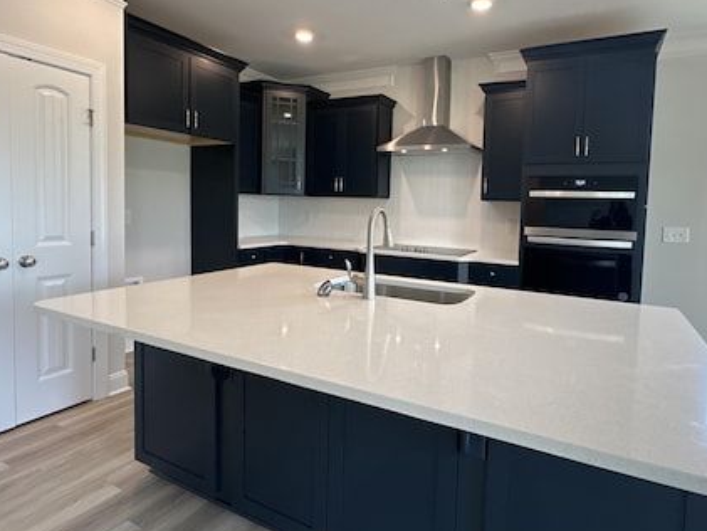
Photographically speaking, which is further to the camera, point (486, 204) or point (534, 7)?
point (486, 204)

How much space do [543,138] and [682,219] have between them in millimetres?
1287

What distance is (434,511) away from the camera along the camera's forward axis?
4.50ft

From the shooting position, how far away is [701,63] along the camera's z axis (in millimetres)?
3040

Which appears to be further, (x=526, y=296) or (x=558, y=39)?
(x=558, y=39)

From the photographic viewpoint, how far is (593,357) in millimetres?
1257

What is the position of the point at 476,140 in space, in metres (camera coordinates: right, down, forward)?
(1.15, -1.17, 3.95)

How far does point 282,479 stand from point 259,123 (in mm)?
3454

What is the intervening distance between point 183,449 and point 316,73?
380 cm

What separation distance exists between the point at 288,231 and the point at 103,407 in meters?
2.71

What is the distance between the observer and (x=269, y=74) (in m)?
4.65

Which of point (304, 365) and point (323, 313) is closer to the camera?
point (304, 365)

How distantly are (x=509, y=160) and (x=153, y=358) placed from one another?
2933mm

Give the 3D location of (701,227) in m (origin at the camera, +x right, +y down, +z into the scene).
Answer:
(2.67, -0.30, 3.18)

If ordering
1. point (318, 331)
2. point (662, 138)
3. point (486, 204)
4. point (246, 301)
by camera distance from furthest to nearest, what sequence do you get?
point (486, 204) > point (662, 138) > point (246, 301) > point (318, 331)

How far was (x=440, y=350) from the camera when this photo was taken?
131 cm

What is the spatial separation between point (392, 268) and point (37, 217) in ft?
8.17

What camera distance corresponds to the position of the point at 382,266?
12.9ft

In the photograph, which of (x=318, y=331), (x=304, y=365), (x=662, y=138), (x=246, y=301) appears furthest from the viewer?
(x=662, y=138)

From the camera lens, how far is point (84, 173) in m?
2.73

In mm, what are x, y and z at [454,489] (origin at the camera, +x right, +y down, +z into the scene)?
(300, 644, 1318)

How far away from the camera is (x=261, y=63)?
428cm

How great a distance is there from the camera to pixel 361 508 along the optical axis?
1.54m
